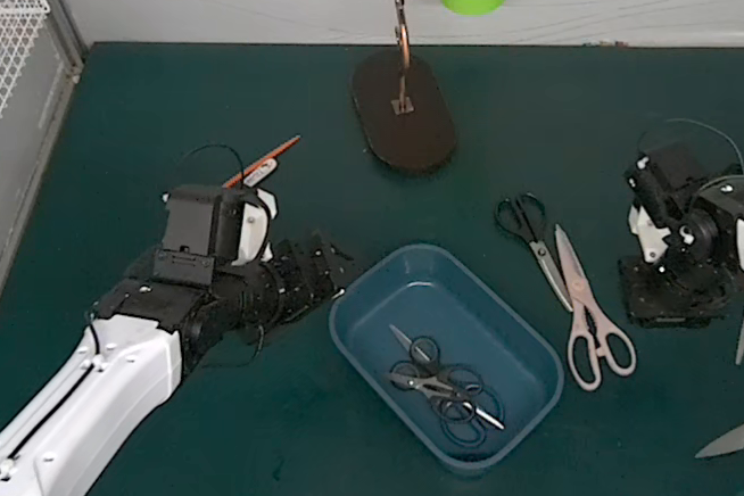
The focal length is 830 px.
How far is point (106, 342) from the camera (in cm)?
56.7
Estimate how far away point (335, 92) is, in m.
1.15
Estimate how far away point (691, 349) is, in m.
0.94
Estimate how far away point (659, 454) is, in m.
0.86
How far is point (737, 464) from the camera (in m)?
0.86
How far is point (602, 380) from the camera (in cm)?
91.1
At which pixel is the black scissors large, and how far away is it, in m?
(520, 211), 1.048 m
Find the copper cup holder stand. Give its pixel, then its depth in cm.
(404, 106), 114.7 cm
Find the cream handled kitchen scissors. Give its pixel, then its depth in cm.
(732, 441), 86.7 cm
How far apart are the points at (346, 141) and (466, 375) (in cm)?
36.9
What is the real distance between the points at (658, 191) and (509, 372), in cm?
29.3
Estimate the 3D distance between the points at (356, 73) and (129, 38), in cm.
34.9
